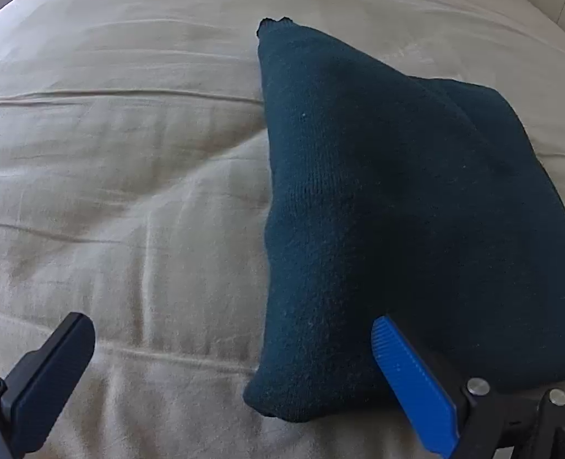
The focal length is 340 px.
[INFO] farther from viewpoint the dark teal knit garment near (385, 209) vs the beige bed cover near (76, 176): The beige bed cover.
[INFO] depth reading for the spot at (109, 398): 12.4 centimetres.
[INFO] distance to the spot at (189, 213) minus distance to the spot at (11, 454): 14.7 centimetres.
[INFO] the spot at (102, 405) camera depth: 12.2 centimetres.
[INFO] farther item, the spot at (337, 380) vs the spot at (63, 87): The spot at (63, 87).
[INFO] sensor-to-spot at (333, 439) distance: 13.1 centimetres.
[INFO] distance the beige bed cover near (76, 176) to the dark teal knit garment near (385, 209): 18.5 centimetres.
